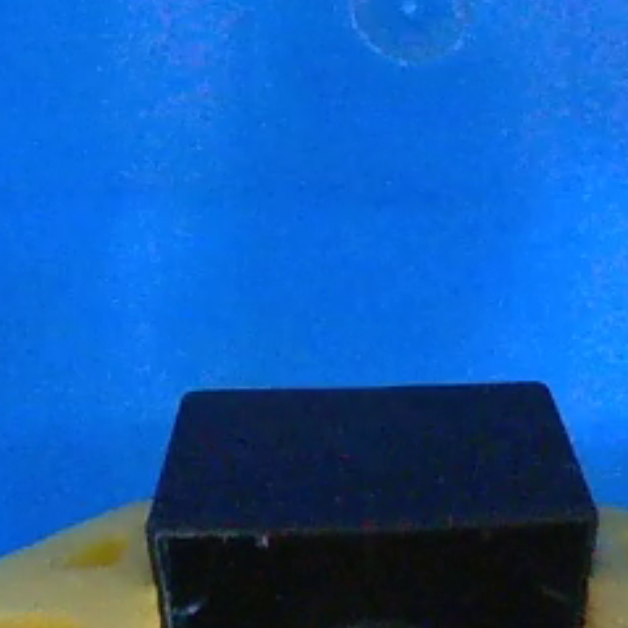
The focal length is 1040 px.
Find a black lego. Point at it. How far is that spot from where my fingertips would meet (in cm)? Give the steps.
Where the fingertips would meet: at (374, 564), depth ≈ 9.3 cm
Black lego: at (374, 579), depth ≈ 7.5 cm
Forward = object depth - fingertip depth = 7.5 - 9.3 = -1.8 cm
Right of the fingertips ≈ 0.0 cm
Down from the fingertips ≈ -0.6 cm
Total distance = √(forward² + right² + down²) = √((-1.8)² + 0.0² + (-0.6)²) = 1.9 cm
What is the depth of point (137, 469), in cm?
14.3
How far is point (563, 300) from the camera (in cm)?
13.9
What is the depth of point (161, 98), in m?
0.134
